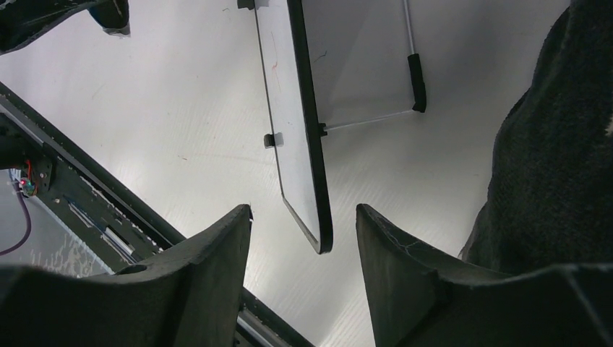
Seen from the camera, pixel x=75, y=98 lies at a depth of 20.3 inches.
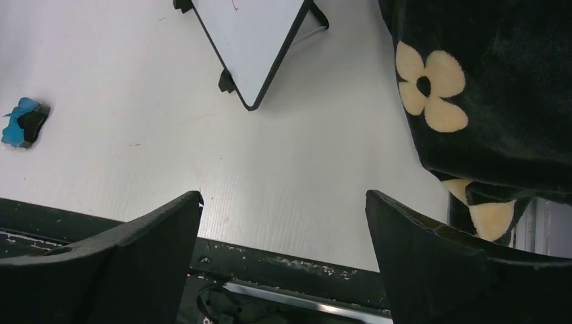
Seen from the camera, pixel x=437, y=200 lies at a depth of 13.7 inches.
